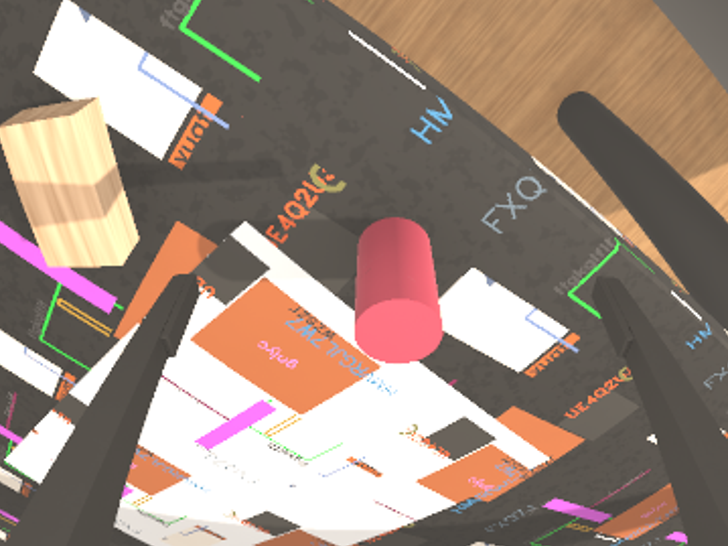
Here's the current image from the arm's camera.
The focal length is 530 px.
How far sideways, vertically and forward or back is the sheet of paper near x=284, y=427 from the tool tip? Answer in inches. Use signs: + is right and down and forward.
(-2.1, 5.5, 2.3)

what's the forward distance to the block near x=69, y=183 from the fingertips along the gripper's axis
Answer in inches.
1.8

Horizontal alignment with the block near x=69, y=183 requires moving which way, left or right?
left

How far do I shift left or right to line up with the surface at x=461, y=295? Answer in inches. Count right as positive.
1.0

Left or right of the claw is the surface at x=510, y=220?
right

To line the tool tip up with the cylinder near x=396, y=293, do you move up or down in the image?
down

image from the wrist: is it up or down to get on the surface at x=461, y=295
down

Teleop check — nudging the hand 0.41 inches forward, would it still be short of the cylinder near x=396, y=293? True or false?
True

